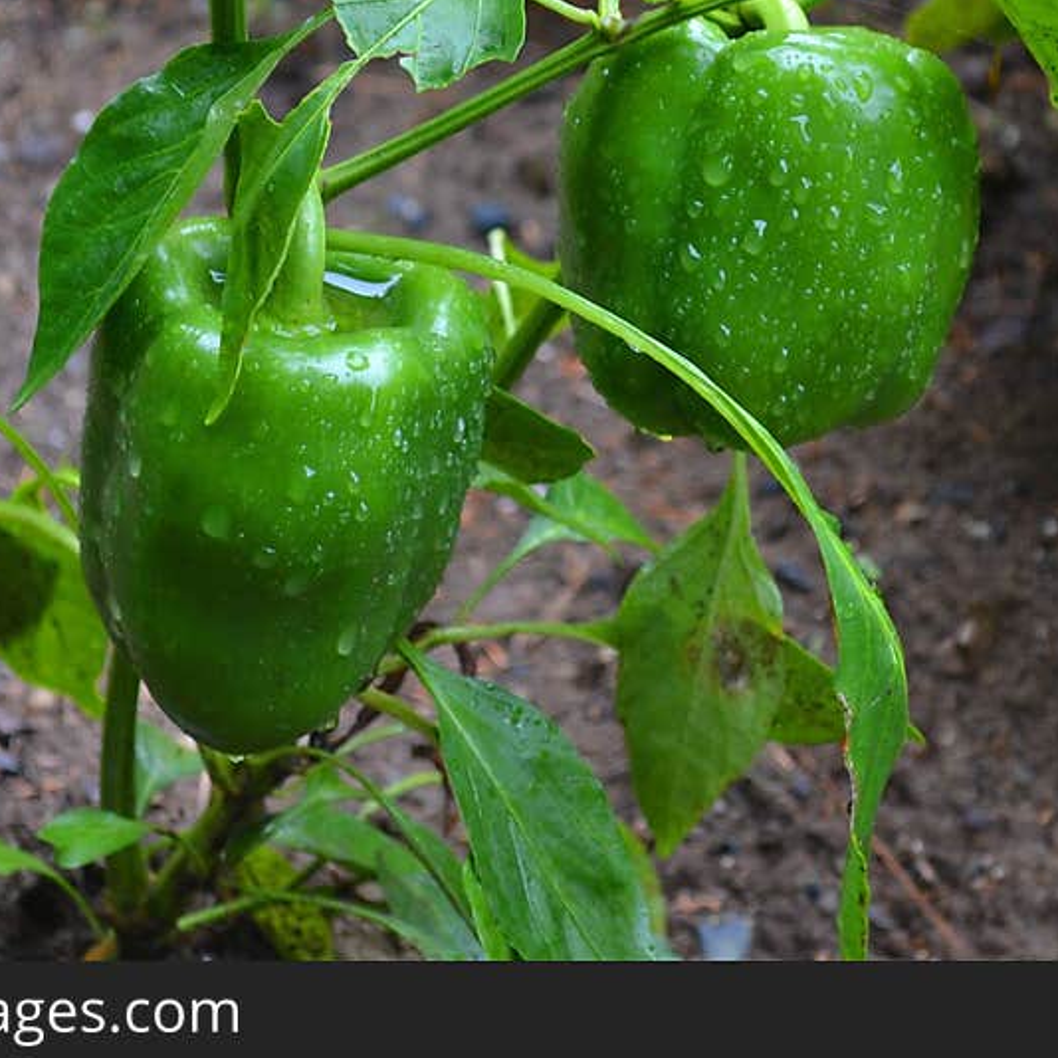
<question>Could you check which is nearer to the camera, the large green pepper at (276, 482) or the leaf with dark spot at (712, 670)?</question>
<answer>The large green pepper.</answer>
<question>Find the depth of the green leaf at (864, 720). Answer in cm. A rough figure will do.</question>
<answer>About 59 cm.</answer>
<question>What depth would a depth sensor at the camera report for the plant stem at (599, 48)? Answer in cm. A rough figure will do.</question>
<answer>About 62 cm.</answer>
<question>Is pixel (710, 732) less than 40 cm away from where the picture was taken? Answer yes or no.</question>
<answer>No.</answer>
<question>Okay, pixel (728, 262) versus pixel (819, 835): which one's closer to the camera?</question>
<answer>Pixel (728, 262).</answer>
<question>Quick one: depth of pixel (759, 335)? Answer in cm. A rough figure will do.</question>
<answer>About 64 cm.</answer>
